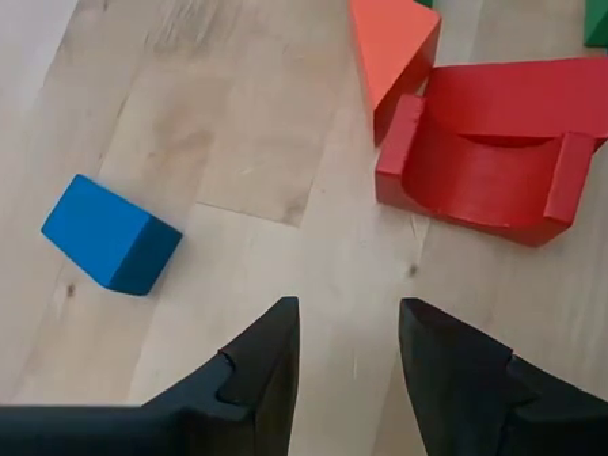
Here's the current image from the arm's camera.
To keep the lone blue block seen at (110, 235) from colliding with the red arch block seen at (504, 147), which sideways direction in the image should it not be moved, right or left?
Answer:
Right.
To widen the gap between the lone blue block seen at (110, 235) and the red arch block seen at (504, 147) by moving only the red arch block seen at (504, 147), should it be shoved right or left in the image?
Answer:
Right.
